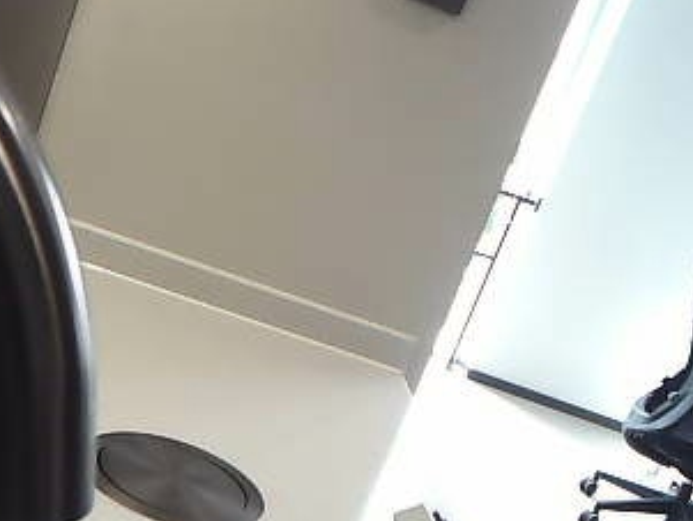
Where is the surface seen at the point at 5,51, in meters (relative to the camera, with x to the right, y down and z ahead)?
(-0.353, -0.216, 1.071)

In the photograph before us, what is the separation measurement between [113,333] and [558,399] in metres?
2.956

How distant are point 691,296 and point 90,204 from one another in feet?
9.521

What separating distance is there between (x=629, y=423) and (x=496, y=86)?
2124 mm

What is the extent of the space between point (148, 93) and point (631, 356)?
2.872 metres

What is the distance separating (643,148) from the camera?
3673 millimetres

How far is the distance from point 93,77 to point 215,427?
539mm

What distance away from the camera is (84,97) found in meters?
1.331

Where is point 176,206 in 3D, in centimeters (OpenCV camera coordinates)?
(-22.5, -7.2, 137.0)

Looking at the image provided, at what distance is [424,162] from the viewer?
4.523 feet

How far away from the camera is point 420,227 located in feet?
4.585

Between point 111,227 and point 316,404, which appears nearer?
point 316,404

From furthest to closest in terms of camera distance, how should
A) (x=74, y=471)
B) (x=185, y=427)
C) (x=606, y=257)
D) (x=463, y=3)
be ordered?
(x=606, y=257) > (x=463, y=3) > (x=185, y=427) > (x=74, y=471)

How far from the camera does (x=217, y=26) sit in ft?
4.335

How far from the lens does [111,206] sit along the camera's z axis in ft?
4.476

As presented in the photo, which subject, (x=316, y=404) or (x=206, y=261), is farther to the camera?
(x=206, y=261)

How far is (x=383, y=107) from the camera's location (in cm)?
135.8

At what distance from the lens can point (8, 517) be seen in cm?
16.5

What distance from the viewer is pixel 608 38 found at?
358.4 cm

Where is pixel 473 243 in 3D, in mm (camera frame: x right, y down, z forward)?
(168, -23, 1407)

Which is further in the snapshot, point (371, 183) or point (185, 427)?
point (371, 183)

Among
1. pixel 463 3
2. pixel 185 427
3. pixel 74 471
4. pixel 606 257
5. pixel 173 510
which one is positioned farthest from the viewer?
pixel 606 257

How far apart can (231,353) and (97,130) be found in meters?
0.350
